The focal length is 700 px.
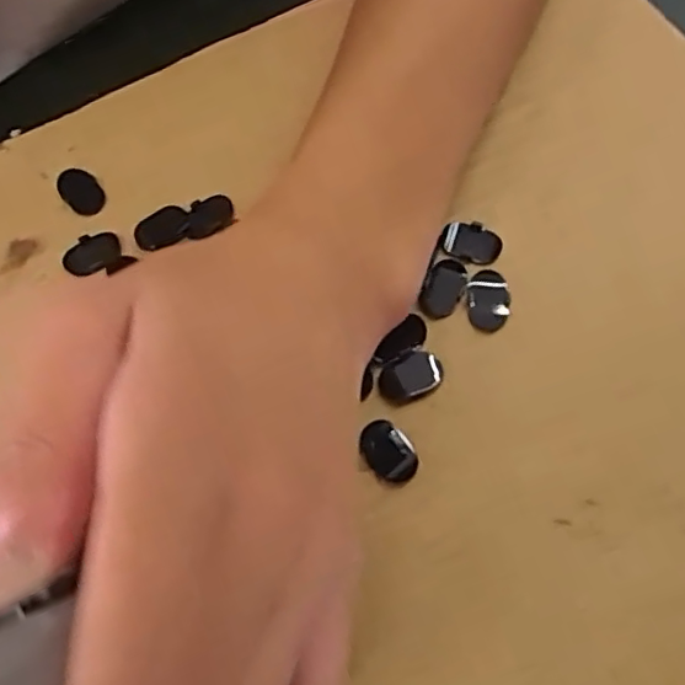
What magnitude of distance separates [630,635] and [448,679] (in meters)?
0.050

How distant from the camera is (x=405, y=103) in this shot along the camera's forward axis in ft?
0.653

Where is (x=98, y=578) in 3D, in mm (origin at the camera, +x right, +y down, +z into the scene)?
(-40, 38, 117)

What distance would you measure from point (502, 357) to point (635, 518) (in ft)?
0.200

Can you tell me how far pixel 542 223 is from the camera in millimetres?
251

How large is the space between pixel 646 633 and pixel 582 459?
0.049 m

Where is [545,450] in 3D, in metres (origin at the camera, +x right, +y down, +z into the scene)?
(0.062, 0.032, 0.218)

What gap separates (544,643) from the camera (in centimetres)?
19.6

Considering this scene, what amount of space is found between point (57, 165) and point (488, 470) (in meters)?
0.189

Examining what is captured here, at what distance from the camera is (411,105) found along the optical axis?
0.658 feet

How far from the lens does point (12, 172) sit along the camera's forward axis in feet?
0.842

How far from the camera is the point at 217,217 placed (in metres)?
0.248

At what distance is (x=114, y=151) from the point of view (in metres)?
0.262

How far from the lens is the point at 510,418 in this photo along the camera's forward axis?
0.222 m

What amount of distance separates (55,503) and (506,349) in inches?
5.77

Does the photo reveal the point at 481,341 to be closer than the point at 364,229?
No

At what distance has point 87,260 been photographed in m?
0.243

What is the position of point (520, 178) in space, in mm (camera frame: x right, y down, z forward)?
(66, -61, 258)

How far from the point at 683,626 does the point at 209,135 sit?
0.740 ft
